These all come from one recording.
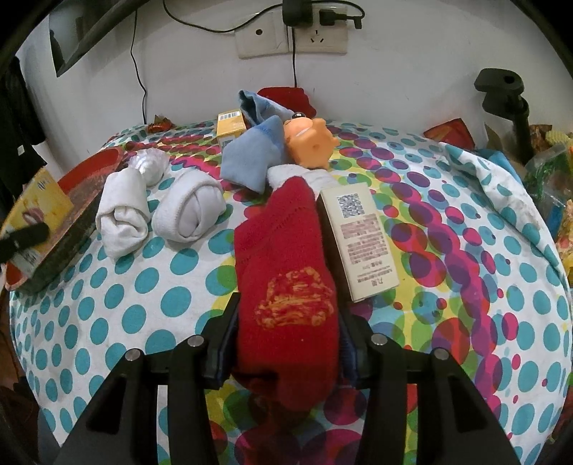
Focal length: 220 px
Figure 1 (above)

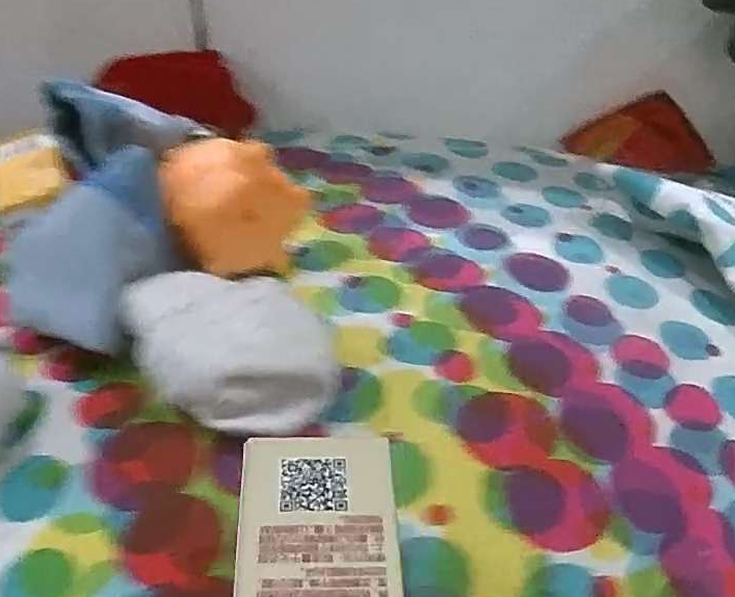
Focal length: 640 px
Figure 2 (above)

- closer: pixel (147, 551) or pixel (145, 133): pixel (147, 551)
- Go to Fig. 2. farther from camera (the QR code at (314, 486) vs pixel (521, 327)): pixel (521, 327)
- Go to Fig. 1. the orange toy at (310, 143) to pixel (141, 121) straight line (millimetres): 485
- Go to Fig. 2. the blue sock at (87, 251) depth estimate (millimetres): 193
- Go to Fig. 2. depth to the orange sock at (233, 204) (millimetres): 221
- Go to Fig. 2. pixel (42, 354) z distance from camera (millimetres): 214
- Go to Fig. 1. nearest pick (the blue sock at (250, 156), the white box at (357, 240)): white box
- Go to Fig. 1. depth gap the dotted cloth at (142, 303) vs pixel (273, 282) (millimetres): 45
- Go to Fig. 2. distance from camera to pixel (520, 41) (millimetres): 339
